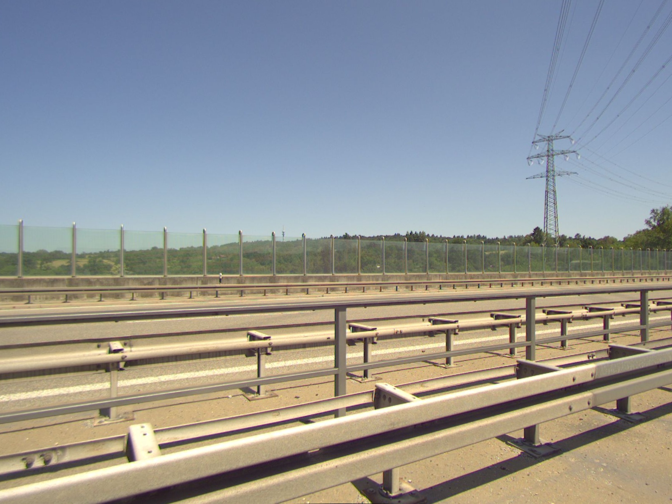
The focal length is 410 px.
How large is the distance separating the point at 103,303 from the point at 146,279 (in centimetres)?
359

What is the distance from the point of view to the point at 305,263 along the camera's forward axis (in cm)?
2576

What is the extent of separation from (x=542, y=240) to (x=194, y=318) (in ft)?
113

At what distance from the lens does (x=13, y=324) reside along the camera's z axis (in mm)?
10986

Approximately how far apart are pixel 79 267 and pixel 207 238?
6091 mm

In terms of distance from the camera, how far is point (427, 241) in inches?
1211

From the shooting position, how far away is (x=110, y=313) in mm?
13540

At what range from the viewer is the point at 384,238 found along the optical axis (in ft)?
94.5

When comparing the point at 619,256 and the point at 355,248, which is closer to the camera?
the point at 355,248

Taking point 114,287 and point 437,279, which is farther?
point 437,279

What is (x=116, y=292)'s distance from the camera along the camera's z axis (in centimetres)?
2069

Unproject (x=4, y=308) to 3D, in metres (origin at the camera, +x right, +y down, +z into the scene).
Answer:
(-12.25, 2.03, 15.67)

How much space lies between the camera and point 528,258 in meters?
36.6

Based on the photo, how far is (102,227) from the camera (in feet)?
67.6

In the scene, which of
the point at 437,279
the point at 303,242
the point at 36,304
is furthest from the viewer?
the point at 437,279

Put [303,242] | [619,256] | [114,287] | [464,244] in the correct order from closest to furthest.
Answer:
[114,287]
[303,242]
[464,244]
[619,256]

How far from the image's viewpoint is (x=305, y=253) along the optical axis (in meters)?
25.7

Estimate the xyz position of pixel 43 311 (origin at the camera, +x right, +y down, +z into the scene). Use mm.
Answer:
(-10103, 1977, 14569)

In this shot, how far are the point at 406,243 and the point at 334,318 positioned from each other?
60.8 ft

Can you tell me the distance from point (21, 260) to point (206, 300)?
843 centimetres

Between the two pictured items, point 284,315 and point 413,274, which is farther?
point 413,274

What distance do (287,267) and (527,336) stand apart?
62.0ft

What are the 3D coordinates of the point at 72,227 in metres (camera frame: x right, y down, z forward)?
(-12.43, -1.09, 19.94)
